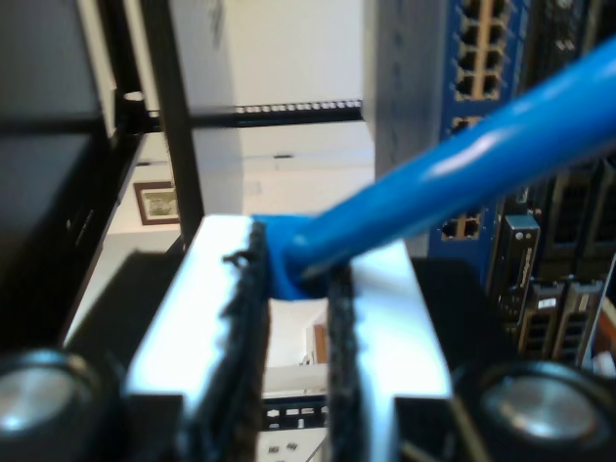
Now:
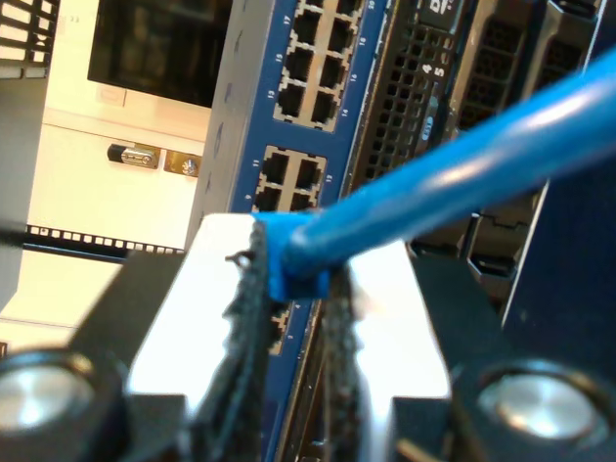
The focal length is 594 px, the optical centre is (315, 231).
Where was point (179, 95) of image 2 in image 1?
out of view
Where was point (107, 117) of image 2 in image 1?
out of view
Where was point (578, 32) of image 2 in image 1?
out of view
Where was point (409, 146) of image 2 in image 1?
hidden
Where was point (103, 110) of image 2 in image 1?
out of view
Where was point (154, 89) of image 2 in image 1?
out of view
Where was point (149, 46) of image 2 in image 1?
out of view
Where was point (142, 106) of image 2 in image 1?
out of view
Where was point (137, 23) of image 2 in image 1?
out of view
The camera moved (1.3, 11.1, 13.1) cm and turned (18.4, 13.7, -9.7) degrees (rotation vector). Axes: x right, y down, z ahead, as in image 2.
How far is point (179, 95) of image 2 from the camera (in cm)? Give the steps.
Same point in image 1: out of view, so can't triangulate
Depth ≈ 267.5 cm
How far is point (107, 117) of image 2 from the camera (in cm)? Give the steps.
Same point in image 1: out of view, so can't triangulate
Depth ≈ 270.7 cm
